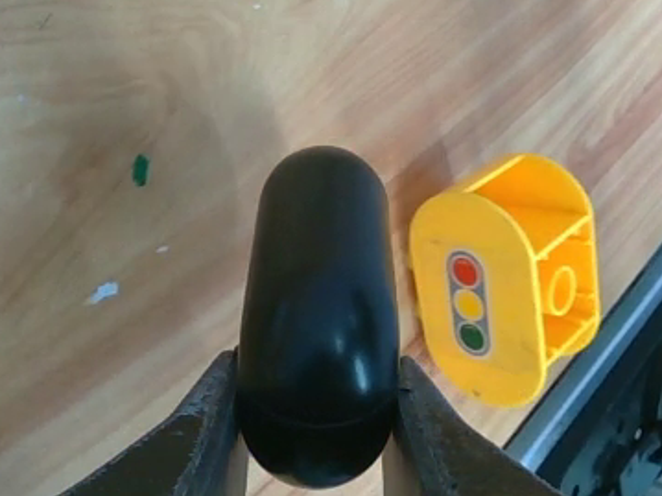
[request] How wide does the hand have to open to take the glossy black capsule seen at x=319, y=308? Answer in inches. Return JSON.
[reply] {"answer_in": 1.0}
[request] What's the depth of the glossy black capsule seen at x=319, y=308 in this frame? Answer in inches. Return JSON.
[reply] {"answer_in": 4.6}
